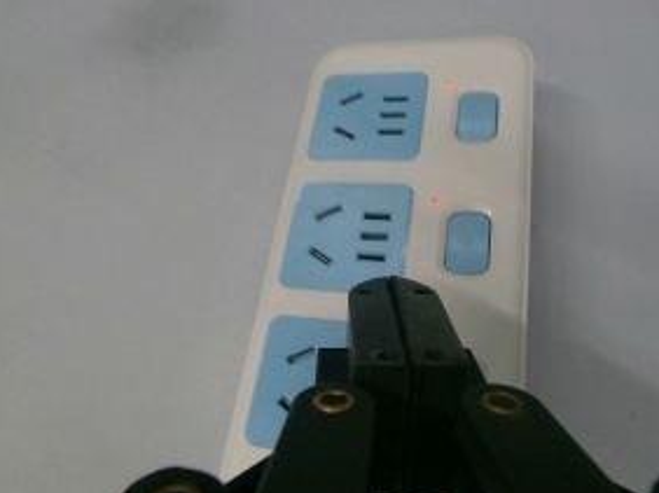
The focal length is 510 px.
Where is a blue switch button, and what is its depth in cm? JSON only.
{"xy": [468, 225], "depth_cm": 13.5}
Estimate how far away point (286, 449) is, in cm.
6.2
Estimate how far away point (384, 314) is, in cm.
8.9
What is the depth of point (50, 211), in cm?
21.0
